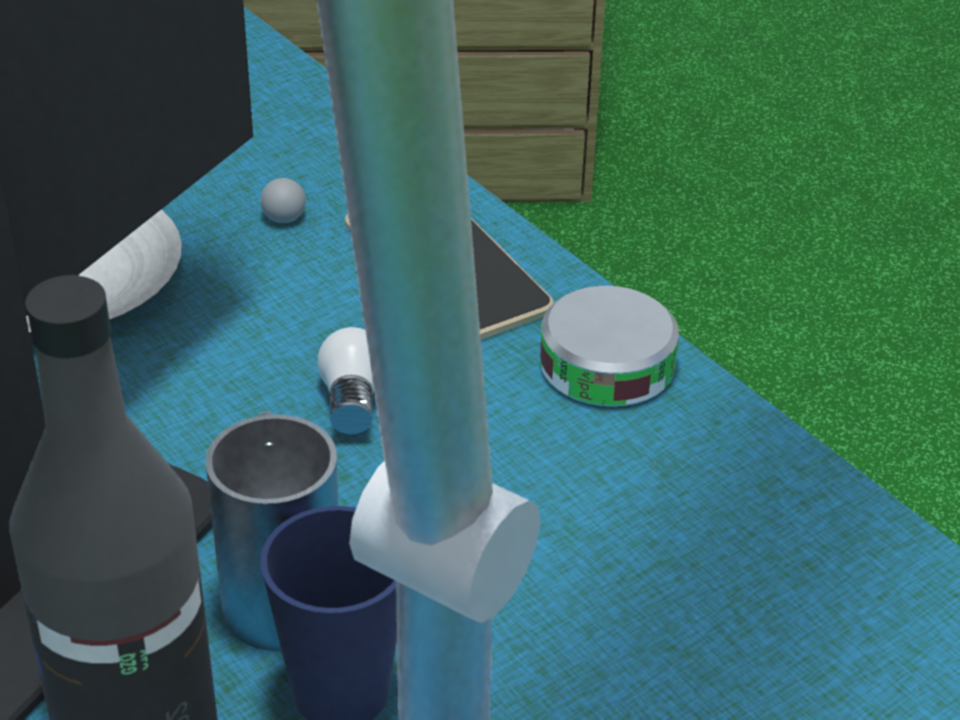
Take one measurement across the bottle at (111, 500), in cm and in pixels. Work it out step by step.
Physical span ≈ 7.3 cm
Edge pixels: (11, 513), (188, 491)
Span in the image = √((188 - 11)² + (513 - 491)²) = 178 px
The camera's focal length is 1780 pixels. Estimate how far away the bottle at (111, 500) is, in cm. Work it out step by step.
Distance = focal length · physical span / span in the image = 1780 · 7.3 / 178 = 73.0 cm
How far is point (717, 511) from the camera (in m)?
1.022
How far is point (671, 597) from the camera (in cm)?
96.9
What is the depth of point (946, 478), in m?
2.116
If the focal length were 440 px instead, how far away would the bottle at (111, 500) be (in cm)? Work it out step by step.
Distance = focal length · physical span / span in the image = 440 · 7.3 / 178 = 18.0 cm
